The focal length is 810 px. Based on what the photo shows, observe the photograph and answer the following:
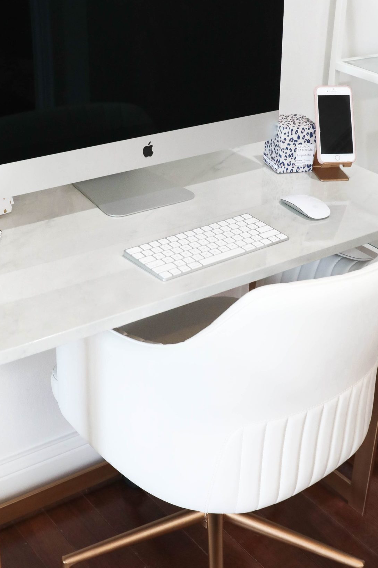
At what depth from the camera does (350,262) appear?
176 cm

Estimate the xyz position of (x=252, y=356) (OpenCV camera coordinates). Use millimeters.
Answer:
(92, 104, 1167)

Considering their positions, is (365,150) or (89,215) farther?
(365,150)

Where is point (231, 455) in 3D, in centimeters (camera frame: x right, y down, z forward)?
(7, 27, 131)

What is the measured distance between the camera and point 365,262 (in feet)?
5.80

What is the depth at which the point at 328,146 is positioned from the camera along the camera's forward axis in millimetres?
1761

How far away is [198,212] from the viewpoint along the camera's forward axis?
1.57 m

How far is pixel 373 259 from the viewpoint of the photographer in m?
1.76

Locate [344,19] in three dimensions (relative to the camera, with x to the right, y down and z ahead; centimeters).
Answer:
(39, -66, 200)

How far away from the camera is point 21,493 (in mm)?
1968

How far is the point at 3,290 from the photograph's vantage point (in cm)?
129

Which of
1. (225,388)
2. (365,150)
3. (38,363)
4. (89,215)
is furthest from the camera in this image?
(365,150)

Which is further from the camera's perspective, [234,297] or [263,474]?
[234,297]

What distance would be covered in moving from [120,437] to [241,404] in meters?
0.26

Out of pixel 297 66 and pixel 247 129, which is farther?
pixel 297 66

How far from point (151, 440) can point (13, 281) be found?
1.13ft

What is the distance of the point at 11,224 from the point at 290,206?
0.55 meters

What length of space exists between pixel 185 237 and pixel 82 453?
81cm

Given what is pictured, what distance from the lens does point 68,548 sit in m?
1.85

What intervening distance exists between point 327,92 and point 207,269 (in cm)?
62

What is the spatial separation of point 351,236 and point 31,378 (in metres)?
0.81

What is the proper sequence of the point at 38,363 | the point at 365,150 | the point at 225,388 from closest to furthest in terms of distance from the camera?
1. the point at 225,388
2. the point at 38,363
3. the point at 365,150

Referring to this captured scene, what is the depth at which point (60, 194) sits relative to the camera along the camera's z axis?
5.33 feet
